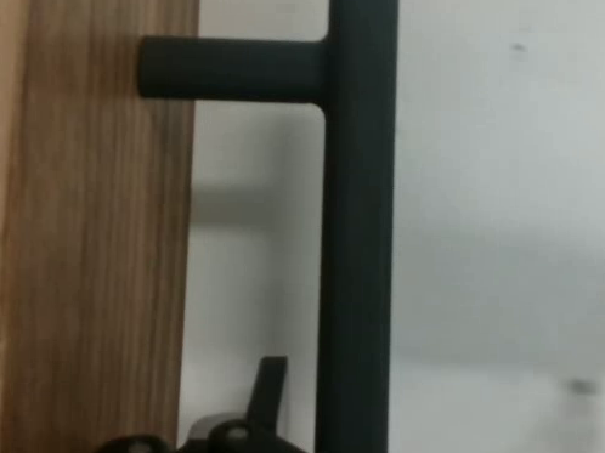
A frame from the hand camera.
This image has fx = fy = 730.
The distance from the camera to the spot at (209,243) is 22.4 cm.
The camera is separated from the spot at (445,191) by 22.0 cm.
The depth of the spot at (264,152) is 22.5 cm.
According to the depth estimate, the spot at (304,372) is 21.6 cm from the camera.
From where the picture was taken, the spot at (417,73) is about 22.5 cm away.
